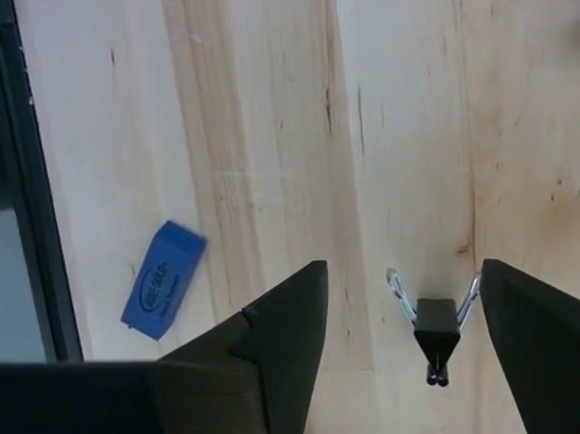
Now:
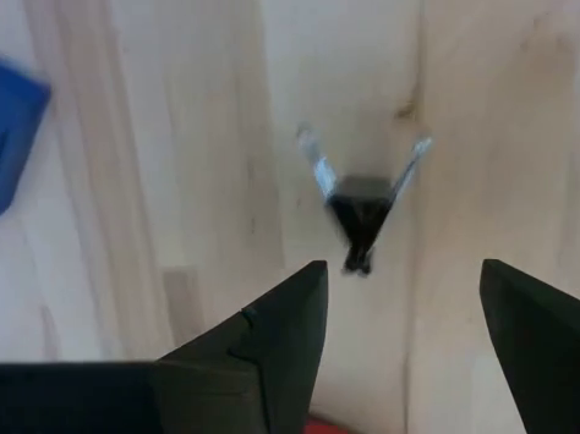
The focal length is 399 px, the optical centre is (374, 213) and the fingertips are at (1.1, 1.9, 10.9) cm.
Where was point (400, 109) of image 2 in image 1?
[459, 248]
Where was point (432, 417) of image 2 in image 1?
out of view
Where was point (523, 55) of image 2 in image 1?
[552, 205]
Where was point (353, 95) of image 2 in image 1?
[423, 240]
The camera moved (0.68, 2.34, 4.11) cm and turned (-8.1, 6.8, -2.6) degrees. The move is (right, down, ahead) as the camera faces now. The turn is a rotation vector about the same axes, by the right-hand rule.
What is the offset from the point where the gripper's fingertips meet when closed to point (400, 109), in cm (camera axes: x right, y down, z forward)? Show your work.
Match in image 1: (459, 248)
Lens distortion: small
With the camera's turn undone = (459, 248) rotated by (8.1, -6.8, 2.6) degrees = (410, 194)
Shift in y = 194 − 109 = 85 px
Pixels from centre = 194 − 213 = -19 px
Depth = (focal length × move down − pixels from centre × move ahead) ÷ shift = (399 × 2.34 − (-19) × 4.11) ÷ 85 = (933.66 − (-78.09)) ÷ 85 = 1011.75 ÷ 85 = 11.9 cm
Right of the camera = (x − centre x) × depth ÷ focal length = (400 − 374) × 11.9 ÷ 399 = 0.8 cm
Down from the camera = (y − centre y) × depth ÷ focal length = (109 − 213) × 11.9 ÷ 399 = -3.1 cm
Offset = (right, down, depth) − fingertips = (0.8, -3.1, 11.9) − (1.1, 1.9, 10.9) = (-0.3, -5.0, 1.0) cm
Between the fingers? no
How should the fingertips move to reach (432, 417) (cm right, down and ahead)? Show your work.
Match in image 1: out of view, so can't triangulate
Depth ≈ 14.7 cm
Right of the camera = (x − centre x) × depth ÷ focal length = (432 − 374) × 14.7 ÷ 399 = 2.1 cm
Down from the camera = (y − centre y) × depth ÷ focal length = (417 − 213) × 14.7 ÷ 399 = 7.5 cm
Offset = (right, down, depth) − fingertips = (2.1, 7.5, 14.7) − (1.1, 1.9, 10.9) = (1.0, 5.6, 3.8) cm
Between the fingers? no
